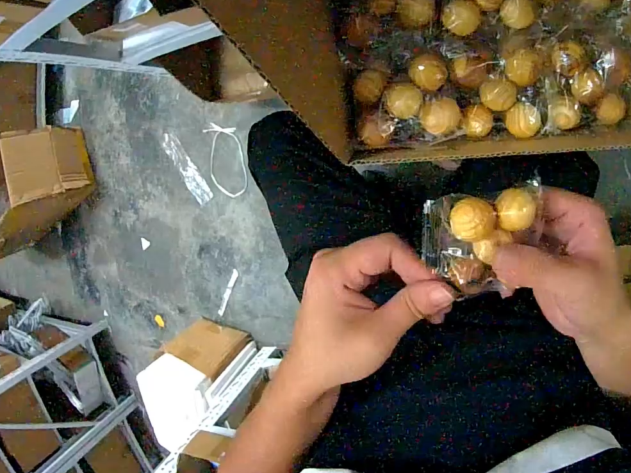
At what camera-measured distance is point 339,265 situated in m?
0.222

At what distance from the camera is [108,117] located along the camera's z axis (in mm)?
1280

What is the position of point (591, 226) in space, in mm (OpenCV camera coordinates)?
(166, -4, 197)

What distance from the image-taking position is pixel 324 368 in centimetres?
23.9

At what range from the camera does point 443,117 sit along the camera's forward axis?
0.214 metres

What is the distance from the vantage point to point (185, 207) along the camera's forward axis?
1.230 metres

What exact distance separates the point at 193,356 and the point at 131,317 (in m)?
0.437

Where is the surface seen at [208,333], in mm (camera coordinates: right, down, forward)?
(-365, 322, 1264)

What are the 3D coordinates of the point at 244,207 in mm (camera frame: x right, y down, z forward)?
(-212, -82, 1166)

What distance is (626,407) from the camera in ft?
0.735

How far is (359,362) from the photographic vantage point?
230 millimetres

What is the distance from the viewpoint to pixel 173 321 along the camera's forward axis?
4.454 ft

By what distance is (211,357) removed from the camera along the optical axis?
44.36 inches
